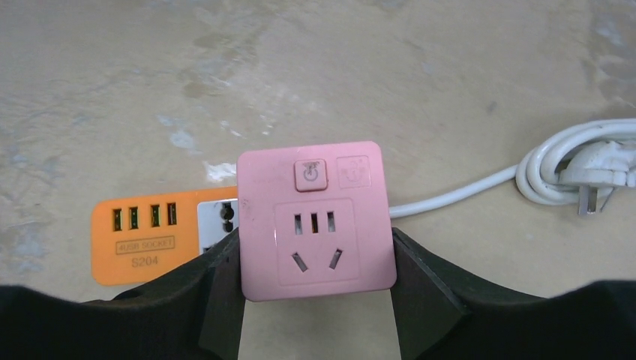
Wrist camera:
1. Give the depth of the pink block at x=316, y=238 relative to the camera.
Looks like 12.3 cm.
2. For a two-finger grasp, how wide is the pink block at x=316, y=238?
I'd estimate 5.7 cm.
